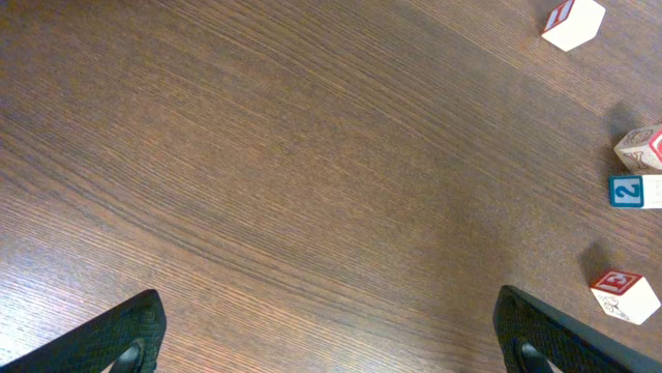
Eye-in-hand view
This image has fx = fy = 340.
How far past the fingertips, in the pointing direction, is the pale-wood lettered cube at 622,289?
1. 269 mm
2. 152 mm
2. 152 mm
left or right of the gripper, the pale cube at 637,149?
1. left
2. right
2. right
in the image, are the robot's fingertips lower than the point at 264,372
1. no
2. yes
1. no
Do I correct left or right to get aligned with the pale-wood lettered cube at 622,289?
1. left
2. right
2. right
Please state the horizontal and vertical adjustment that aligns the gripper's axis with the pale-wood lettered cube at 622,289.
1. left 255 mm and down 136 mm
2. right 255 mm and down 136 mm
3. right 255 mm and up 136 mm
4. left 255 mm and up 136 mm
2. right 255 mm and down 136 mm
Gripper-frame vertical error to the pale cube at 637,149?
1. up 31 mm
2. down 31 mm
2. down 31 mm
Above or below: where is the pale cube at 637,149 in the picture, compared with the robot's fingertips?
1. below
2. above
2. above
